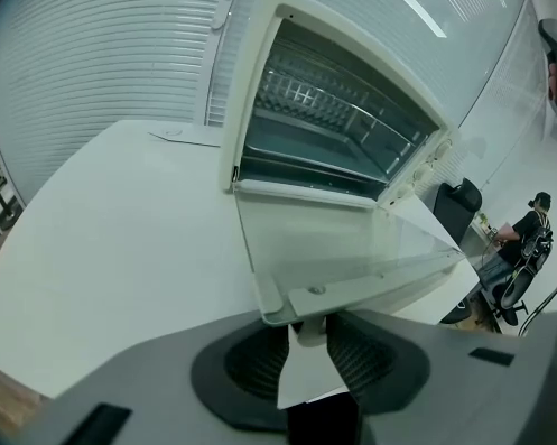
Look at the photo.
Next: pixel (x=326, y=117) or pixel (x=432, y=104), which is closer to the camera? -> Pixel (x=432, y=104) is in front.
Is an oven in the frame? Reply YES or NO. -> YES
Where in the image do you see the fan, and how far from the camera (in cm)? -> I don't see the fan anywhere in the frame.
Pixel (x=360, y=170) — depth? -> Looks like 31.0 cm.
